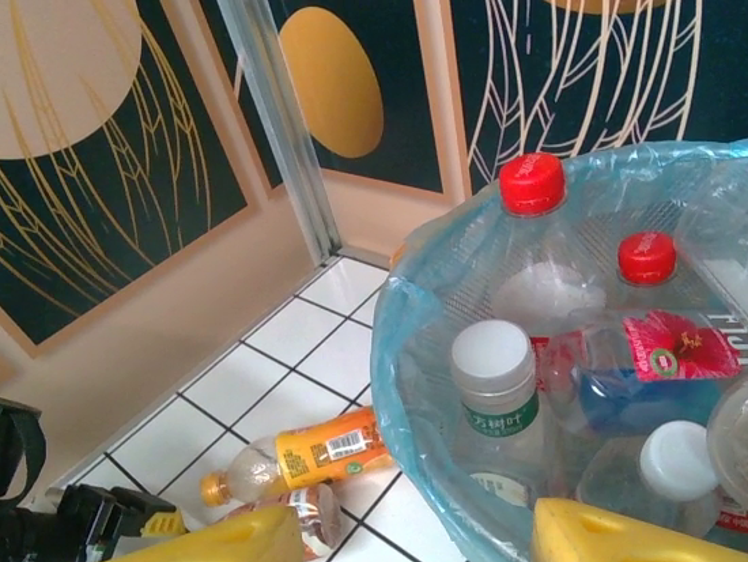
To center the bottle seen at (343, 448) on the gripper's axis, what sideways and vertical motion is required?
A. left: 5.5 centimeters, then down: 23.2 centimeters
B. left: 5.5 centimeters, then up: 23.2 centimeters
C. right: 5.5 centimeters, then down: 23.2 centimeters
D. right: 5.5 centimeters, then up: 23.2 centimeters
A

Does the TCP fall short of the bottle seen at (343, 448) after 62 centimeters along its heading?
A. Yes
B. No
B

